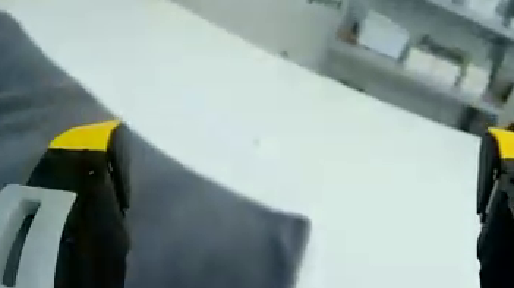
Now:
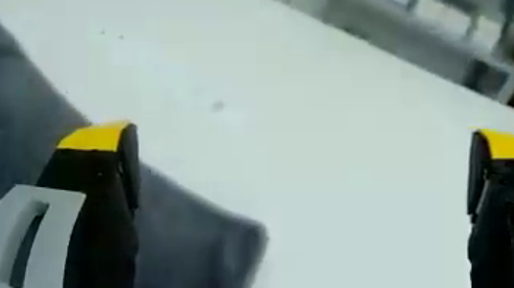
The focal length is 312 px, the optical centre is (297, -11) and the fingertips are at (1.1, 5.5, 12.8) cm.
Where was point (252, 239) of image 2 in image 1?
[300, 228]
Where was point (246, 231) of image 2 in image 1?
[295, 221]
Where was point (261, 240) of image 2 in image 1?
[307, 226]
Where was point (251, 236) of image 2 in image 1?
[299, 225]
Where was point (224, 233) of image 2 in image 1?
[279, 225]
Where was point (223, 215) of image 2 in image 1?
[276, 214]
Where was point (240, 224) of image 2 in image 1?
[290, 217]
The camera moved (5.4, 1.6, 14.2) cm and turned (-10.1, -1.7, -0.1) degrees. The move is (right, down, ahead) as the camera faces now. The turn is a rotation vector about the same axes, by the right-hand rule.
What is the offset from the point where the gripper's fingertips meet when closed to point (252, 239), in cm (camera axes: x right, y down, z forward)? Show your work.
In image 1: (300, 228)
Lens distortion: noticeable, but triangulation still works here
Corrected for the turn = (300, 228) rotated by (10.1, 1.7, 0.1) degrees = (308, 151)
Shift in y = 151 - 239 = -88 px
Pixels from centre = 151 - (-11) = 162 px
Depth = (focal length × move down - pixels from centre × move ahead) / shift = (312 × 1.6 - 162 × 14.2) / (-88) = (499.2 - 2300.4) / (-88) = -1801.2 / (-88) = 20.5 cm
Right of the camera ≈ -3.9 cm
Down from the camera ≈ 21.8 cm
From the fingertips = (right, down, depth) - fingertips = (-3.9, 21.8, 20.5) - (1.1, 5.5, 12.8) = (-5.0, 16.3, 7.7) cm
If I closed now, would that point be between the fingertips? no
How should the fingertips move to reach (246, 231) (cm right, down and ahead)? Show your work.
In image 1: (295, 221)
Lens distortion: noticeable, but triangulation still works here
Corrected for the turn = (295, 221) rotated by (10.1, 1.7, 0.1) degrees = (304, 145)
Shift in y = 145 - 231 = -86 px
Pixels from centre = 145 - (-11) = 156 px
Depth = (focal length × move down - pixels from centre × move ahead) / shift = (312 × 1.6 - 156 × 14.2) / (-86) = (499.2 - 2215.2) / (-86) = -1716 / (-86) = 20.0 cm
Right of the camera ≈ -4.2 cm
Down from the camera ≈ 20.3 cm
From the fingertips = (right, down, depth) - fingertips = (-4.2, 20.3, 20.0) - (1.1, 5.5, 12.8) = (-5.3, 14.8, 7.2) cm
If I closed now, would that point be between the fingertips? no
